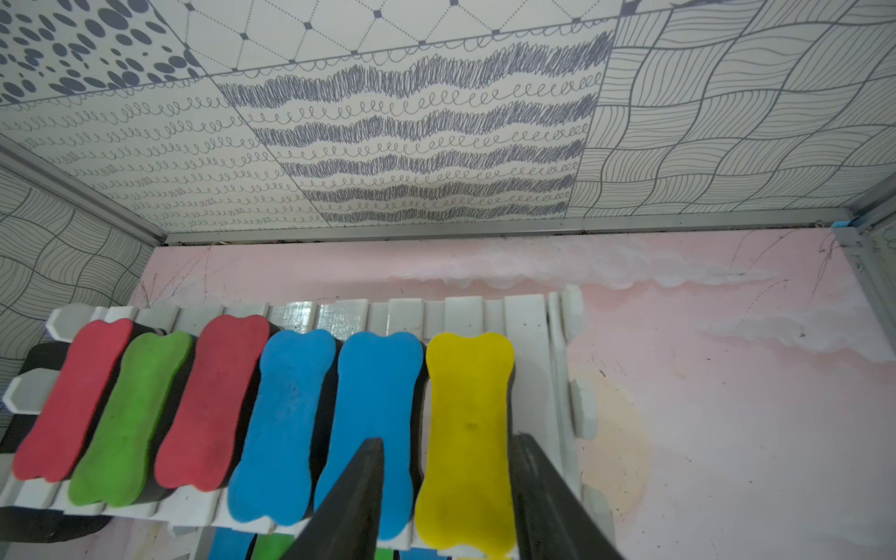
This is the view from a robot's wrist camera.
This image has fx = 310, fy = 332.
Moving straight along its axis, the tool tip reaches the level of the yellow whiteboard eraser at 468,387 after 3 cm.
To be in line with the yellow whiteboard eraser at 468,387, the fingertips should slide 1 cm right.
